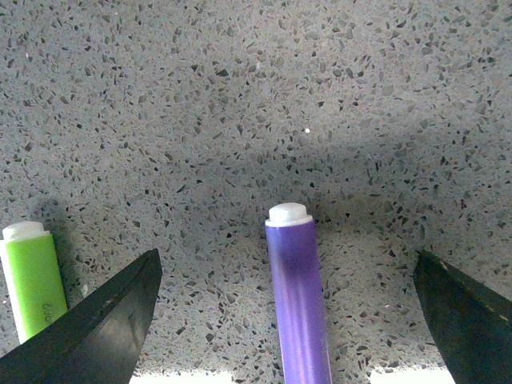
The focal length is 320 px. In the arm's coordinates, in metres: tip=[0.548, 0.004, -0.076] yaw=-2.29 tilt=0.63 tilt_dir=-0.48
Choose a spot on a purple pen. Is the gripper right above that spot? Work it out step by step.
Purple pen: pixel (290, 227)
Spot straight below the gripper: (283, 264)
Error right in the picture ≈ 0.002 m
Error up in the picture ≈ 0.013 m
Picture right, in the arm's axes = (cos(yaw), sin(yaw)) = (cos(-2.29), sin(-2.29)) = (-0.659, -0.752)
Picture up, in the arm's axes = (-sin(yaw), cos(yaw)) = (0.752, -0.659)
Move = error right * picture right + error up * picture up = 0.002 * (-0.659, -0.752) + 0.013 * (0.752, -0.659) = (0.008, -0.010) m
Goal = tip + move = (0.548, 0.004) + (0.008, -0.010) = (0.556, -0.006) m
Distance to move = sqrt(0.008^2 + (-0.010)^2) = 0.013 m
Lined up (within 0.02 m)? 0.013 < 0.02, so yes
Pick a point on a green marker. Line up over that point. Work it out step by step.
Green marker: pixel (27, 250)
Spot straight below the gripper: (283, 264)
Error right in the picture ≈ -0.088 m
Error up in the picture ≈ 0.002 m
Picture right, in the arm's axes = (cos(yaw), sin(yaw)) = (cos(-2.29), sin(-2.29)) = (-0.659, -0.752)
Picture up, in the arm's axes = (-sin(yaw), cos(yaw)) = (0.752, -0.659)
Move = error right * picture right + error up * picture up = -0.088 * (-0.659, -0.752) + 0.002 * (0.752, -0.659) = (0.059, 0.065) m
Goal = tip + move = (0.548, 0.004) + (0.059, 0.065) = (0.607, 0.069) m
Distance to move = sqrt(0.059^2 + 0.065^2) = 0.088 m
Already lined up (within 0.02 m)? 0.088 >= 0.02, so no
